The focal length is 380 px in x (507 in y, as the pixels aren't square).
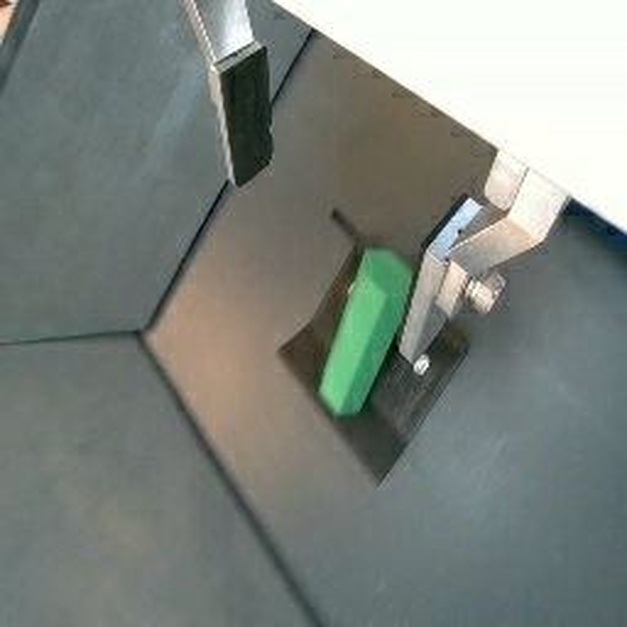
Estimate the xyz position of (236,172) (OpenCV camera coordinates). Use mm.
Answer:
(-28, -42, 150)

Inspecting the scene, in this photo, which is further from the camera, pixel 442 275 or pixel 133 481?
pixel 133 481

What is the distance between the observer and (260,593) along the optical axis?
338mm

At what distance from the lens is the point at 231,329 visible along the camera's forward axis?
1.322 ft

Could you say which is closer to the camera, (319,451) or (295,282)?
(319,451)

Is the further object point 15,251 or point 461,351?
point 15,251

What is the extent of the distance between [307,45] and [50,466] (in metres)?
0.405

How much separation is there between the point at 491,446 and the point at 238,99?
10.68 inches

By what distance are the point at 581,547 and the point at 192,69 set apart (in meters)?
0.450

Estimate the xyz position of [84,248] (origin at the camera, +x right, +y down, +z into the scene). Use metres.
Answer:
(-0.237, -0.052, 0.405)

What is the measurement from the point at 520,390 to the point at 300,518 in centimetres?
20.8

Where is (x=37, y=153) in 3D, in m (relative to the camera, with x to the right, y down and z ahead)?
(-0.262, -0.118, 0.370)

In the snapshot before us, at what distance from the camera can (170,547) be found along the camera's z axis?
1.134 ft

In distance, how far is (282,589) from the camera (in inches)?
13.51

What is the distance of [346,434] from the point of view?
0.308 metres

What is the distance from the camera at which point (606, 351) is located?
275mm

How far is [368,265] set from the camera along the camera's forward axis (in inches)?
10.18

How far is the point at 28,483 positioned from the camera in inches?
13.86

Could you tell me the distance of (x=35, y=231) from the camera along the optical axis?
15.36 inches

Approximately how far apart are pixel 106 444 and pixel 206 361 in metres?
0.116

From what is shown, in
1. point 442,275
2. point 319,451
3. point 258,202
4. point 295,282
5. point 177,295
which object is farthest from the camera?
point 177,295

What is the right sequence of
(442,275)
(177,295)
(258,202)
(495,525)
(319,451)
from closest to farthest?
(442,275)
(495,525)
(319,451)
(258,202)
(177,295)

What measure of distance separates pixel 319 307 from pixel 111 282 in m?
0.238
